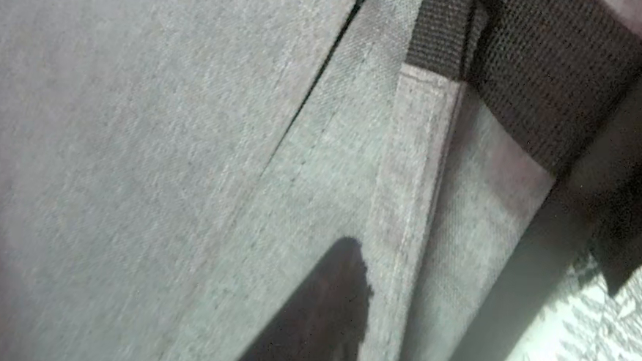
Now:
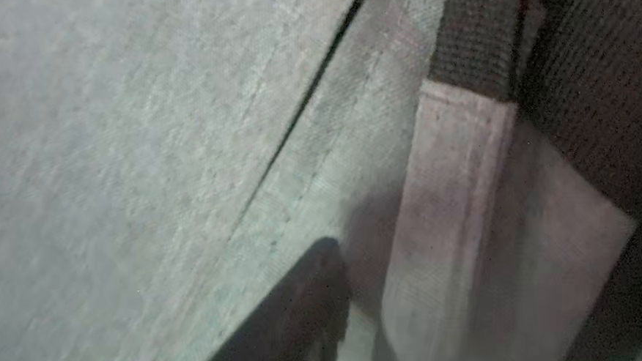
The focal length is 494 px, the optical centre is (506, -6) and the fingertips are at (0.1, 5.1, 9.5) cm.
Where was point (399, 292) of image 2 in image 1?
[379, 215]
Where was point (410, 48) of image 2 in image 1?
[395, 41]
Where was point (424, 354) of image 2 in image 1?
[396, 260]
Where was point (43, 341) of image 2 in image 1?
[123, 249]
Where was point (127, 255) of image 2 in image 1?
[188, 185]
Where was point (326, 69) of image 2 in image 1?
[334, 53]
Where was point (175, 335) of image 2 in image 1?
[220, 244]
